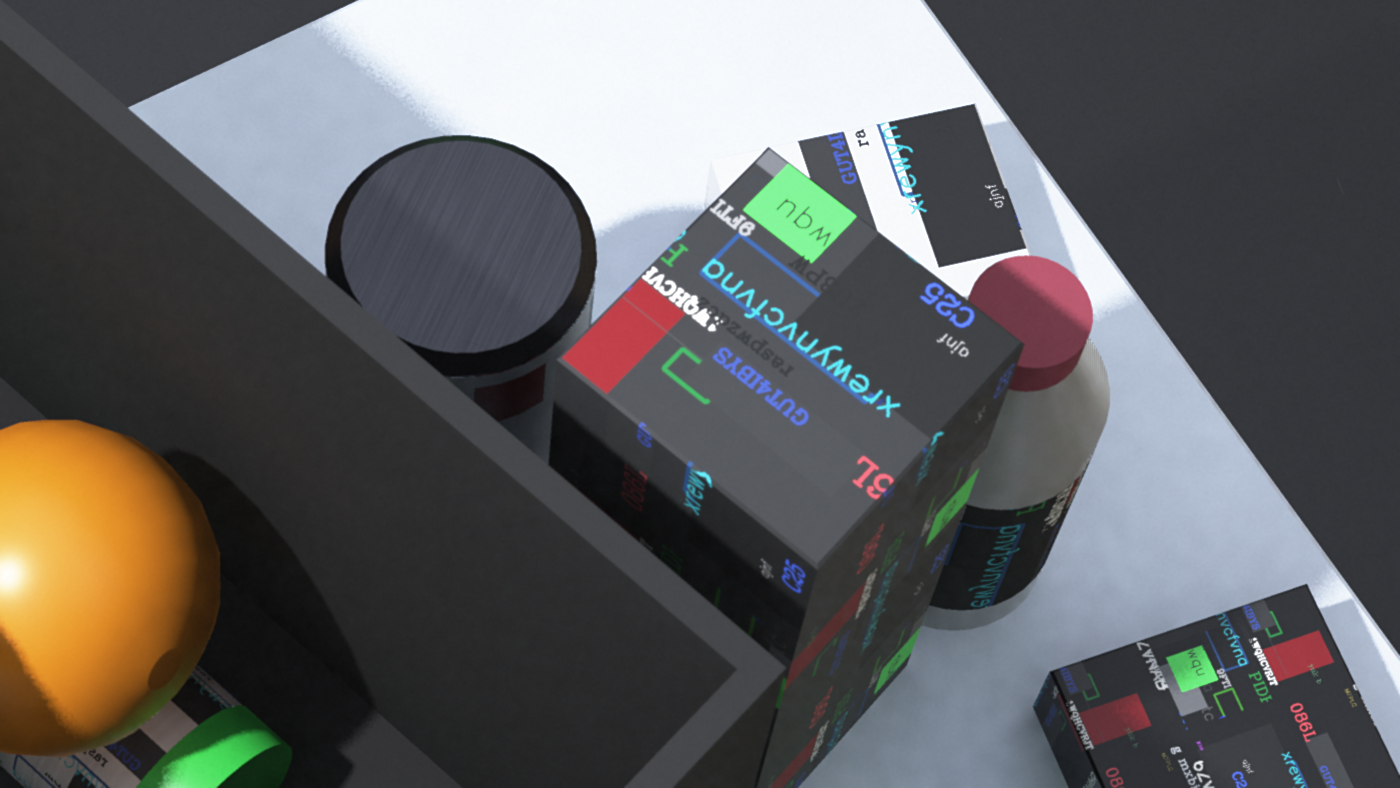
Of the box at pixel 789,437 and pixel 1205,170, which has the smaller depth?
The box at pixel 789,437
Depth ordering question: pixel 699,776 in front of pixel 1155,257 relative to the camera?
Yes
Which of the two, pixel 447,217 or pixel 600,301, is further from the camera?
Pixel 600,301
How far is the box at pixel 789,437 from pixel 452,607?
10.3 cm
